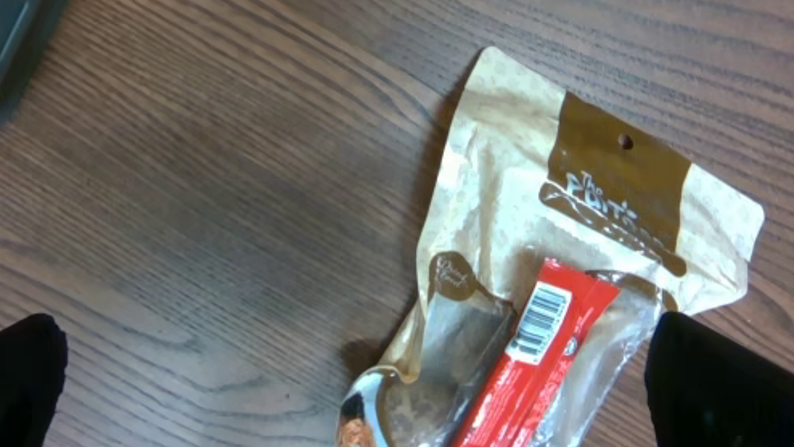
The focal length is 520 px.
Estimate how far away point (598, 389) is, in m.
0.223
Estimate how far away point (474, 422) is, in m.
0.213
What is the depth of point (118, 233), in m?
0.254
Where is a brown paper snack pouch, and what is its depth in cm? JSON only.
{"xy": [563, 188], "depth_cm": 21.2}
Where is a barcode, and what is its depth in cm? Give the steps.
Position in the image: (542, 319)
Edges: (523, 360), (556, 286)
Apparent size = sqrt((556 - 523)^2 + (360 - 286)^2) = 81 px
True size ≈ 3.2 cm
Depth = focal length * true size / apparent size = 520 * 3.2 / 81 = 20.5 cm
